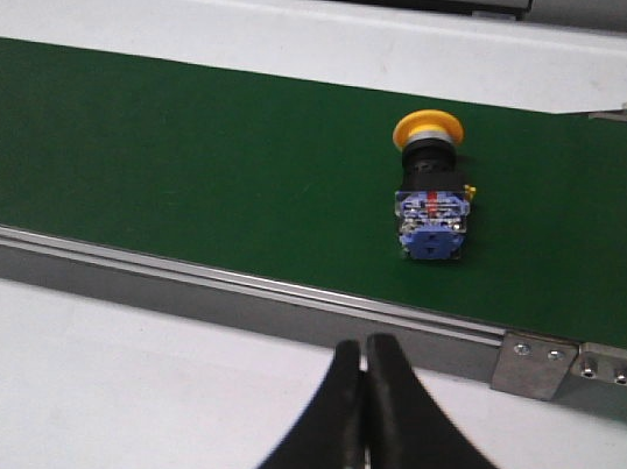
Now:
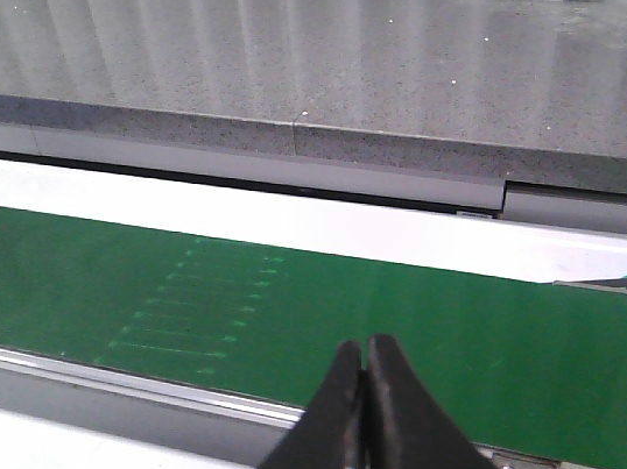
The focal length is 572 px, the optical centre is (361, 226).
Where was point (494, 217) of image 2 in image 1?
[518, 17]
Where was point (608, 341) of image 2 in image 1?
out of view
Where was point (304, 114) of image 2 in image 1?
out of view
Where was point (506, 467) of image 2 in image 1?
[520, 345]
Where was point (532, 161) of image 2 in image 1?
out of view
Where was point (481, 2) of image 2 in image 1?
out of view
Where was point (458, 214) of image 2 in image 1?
[475, 16]
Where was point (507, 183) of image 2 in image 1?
out of view
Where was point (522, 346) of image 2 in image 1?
[548, 199]
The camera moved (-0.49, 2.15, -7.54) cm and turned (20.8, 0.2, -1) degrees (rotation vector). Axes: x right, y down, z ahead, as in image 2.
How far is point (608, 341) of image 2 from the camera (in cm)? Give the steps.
Match in image 1: out of view, so can't triangulate
Estimated depth ≈ 37.7 cm
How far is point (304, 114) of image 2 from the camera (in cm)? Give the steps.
Match in image 1: out of view, so can't triangulate
Estimated depth ≈ 62.1 cm
